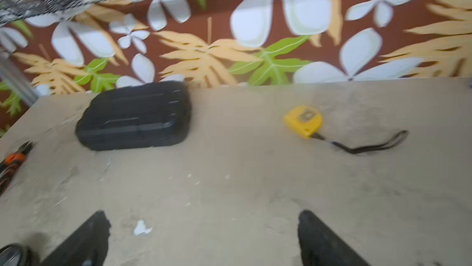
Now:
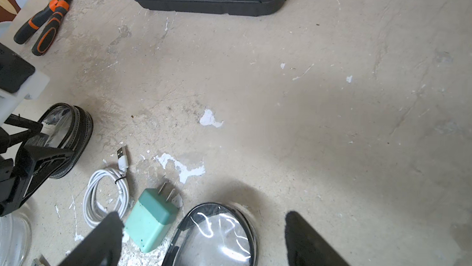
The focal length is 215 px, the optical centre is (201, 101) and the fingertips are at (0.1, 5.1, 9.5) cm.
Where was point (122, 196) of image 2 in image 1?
out of view
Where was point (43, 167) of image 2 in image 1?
out of view
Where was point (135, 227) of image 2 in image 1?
out of view
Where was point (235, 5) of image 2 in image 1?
[155, 141]
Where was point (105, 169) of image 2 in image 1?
out of view
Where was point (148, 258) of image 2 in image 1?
out of view
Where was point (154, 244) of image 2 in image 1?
out of view
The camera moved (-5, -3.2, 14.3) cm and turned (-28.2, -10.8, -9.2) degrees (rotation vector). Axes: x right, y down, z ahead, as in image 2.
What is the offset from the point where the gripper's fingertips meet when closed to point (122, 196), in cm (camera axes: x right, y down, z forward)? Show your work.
Match in image 1: out of view, so can't triangulate
Depth by eye ≈ 26.3 cm
Right of the camera ≈ -9.7 cm
Down from the camera ≈ 10.8 cm
From the fingertips = (right, down, depth) − fingertips = (-9.7, 10.8, 26.3) − (0.1, 5.1, 9.5) = (-9.8, 5.7, 16.8) cm
Between the fingers? no
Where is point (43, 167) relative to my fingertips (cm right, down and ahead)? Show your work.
Match in image 1: out of view, so can't triangulate
Depth by eye ≈ 25.6 cm
Right of the camera ≈ -18.9 cm
Down from the camera ≈ 7.3 cm
From the fingertips = (right, down, depth) − fingertips = (-18.9, 7.3, 25.6) − (0.1, 5.1, 9.5) = (-19.0, 2.2, 16.1) cm
Between the fingers? no
